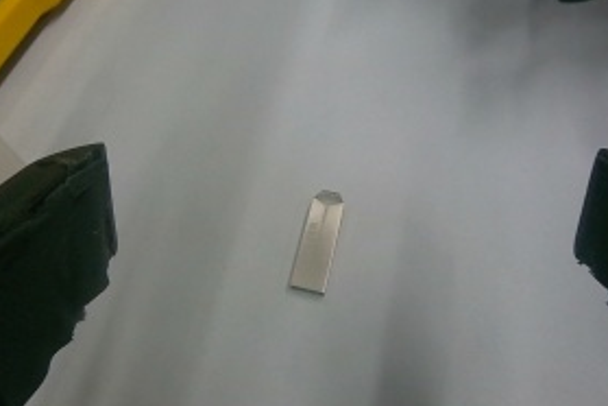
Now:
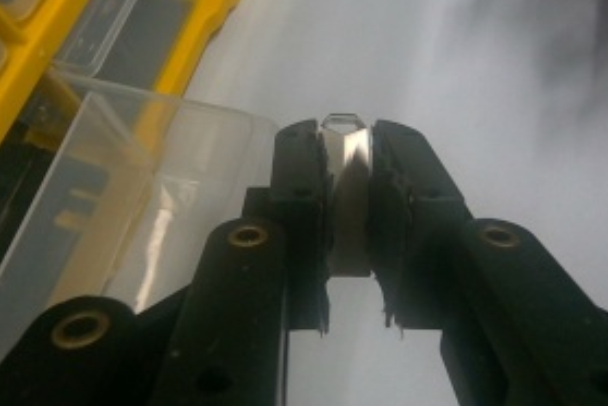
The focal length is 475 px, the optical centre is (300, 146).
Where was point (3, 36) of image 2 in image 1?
out of view
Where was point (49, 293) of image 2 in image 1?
out of view
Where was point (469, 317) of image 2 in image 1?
on the gripper
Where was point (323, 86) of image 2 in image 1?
[183, 66]
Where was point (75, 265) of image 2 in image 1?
out of view
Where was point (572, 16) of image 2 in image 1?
out of view
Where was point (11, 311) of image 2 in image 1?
out of view
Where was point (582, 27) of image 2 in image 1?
out of view
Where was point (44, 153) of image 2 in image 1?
out of view
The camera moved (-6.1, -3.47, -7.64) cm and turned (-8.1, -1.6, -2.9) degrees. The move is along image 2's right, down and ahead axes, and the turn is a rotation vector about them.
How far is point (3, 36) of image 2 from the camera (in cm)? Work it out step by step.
Same point in image 1: out of view, so can't triangulate
Depth by eye: about 16.3 cm
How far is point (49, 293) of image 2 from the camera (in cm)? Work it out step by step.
Same point in image 1: out of view, so can't triangulate
Depth by eye: about 18.2 cm
